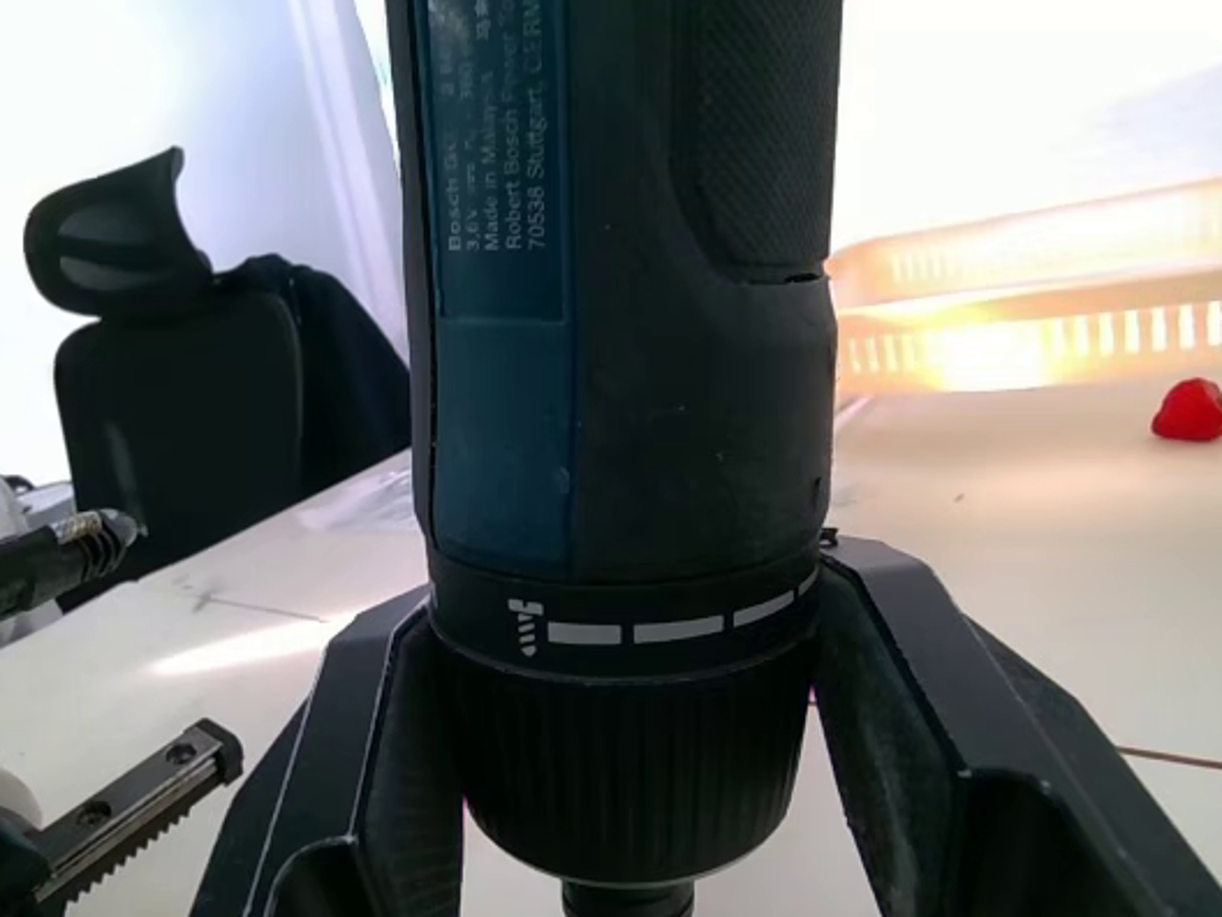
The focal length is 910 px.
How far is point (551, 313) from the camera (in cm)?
6.8
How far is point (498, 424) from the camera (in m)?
0.073
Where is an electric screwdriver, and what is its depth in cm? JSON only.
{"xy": [616, 153], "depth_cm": 6.4}
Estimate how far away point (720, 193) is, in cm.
6.7
